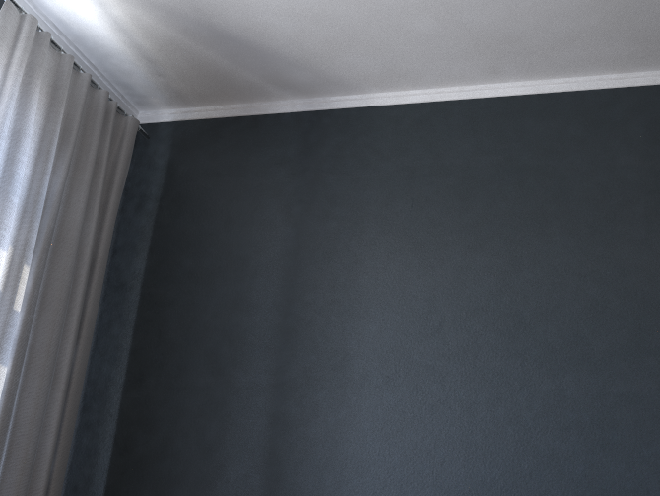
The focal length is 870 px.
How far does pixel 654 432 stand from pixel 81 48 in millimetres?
2727

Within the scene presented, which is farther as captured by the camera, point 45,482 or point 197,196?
point 197,196

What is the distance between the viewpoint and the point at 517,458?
10.1 ft

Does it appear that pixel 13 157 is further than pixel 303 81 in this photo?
No

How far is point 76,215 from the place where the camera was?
11.1 ft

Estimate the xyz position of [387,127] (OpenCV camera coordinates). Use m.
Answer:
(0.25, -0.52, 3.77)

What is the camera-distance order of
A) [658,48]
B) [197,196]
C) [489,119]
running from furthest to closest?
[197,196]
[489,119]
[658,48]

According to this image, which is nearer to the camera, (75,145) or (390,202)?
(75,145)

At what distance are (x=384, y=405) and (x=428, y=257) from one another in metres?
0.61

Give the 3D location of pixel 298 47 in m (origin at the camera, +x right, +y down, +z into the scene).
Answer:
(-0.13, -0.82, 3.56)

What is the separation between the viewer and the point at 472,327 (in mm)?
3321

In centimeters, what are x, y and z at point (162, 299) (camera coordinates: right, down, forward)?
(-71, 22, 378)

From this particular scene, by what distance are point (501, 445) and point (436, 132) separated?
1332 mm

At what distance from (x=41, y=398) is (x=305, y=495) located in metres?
1.01

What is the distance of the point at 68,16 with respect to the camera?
351cm

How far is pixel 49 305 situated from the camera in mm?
3227

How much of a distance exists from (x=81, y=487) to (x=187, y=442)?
0.47 meters

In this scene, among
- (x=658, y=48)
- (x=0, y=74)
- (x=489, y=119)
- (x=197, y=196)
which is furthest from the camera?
(x=197, y=196)

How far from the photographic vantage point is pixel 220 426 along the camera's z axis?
3.48m

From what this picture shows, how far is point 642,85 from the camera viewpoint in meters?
3.48

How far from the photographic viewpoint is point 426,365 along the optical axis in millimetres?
3321

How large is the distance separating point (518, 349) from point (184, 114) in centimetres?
192

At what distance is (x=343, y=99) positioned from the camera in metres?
3.87
